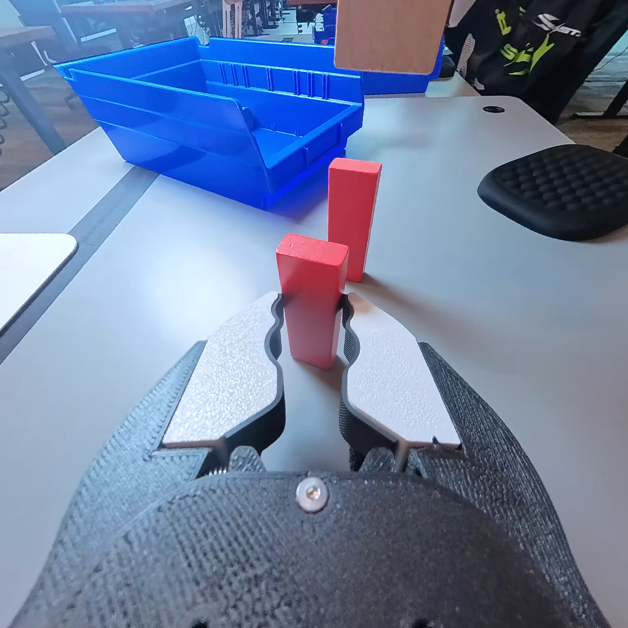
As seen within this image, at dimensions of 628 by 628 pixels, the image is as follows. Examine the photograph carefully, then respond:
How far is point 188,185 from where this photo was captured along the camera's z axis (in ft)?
1.09

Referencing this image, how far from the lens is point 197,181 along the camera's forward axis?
12.61 inches

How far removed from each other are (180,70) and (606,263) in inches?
22.94

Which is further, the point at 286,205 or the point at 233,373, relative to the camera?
the point at 286,205

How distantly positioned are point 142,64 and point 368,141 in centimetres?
32.9

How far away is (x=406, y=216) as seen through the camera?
0.28m

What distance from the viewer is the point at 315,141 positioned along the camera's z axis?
28.7 cm

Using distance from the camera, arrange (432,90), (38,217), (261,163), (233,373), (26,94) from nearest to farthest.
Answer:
(233,373)
(261,163)
(38,217)
(26,94)
(432,90)

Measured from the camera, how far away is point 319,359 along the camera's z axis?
0.550 ft

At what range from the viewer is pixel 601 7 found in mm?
620

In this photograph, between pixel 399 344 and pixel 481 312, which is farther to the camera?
pixel 481 312

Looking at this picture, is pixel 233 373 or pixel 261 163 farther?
pixel 261 163

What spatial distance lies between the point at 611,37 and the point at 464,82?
1.137 ft

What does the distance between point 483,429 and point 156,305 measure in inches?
9.04

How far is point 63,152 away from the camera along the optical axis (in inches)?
16.00

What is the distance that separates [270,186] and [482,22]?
828mm

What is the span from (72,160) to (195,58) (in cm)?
24.4

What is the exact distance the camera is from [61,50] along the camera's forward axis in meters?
2.56

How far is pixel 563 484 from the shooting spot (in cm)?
13.4

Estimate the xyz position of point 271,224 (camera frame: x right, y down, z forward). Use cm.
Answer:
(-4.5, -9.5, 27.8)

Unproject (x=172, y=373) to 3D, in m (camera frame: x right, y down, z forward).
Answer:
(-0.043, 0.018, 0.081)

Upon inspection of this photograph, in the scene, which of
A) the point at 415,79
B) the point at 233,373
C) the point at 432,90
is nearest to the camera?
the point at 233,373

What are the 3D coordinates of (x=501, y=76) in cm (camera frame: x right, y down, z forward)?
(46.2, -58.5, 64.8)
